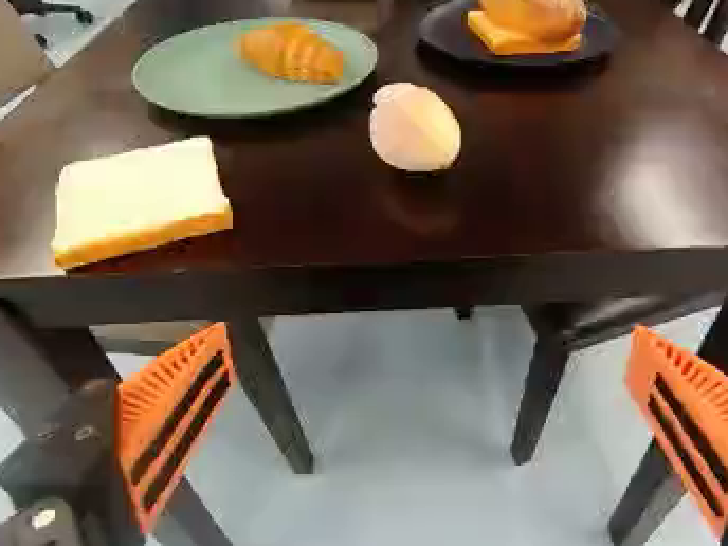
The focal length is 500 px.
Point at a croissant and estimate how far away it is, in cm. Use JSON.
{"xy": [290, 51], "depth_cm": 51.9}
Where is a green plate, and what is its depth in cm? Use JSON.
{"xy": [195, 73], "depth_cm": 54.6}
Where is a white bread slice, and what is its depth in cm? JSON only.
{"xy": [136, 199], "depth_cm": 35.5}
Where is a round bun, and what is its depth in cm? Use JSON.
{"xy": [530, 3], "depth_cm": 55.5}
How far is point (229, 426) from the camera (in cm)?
97.9
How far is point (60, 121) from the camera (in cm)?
46.9
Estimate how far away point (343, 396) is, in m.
1.03
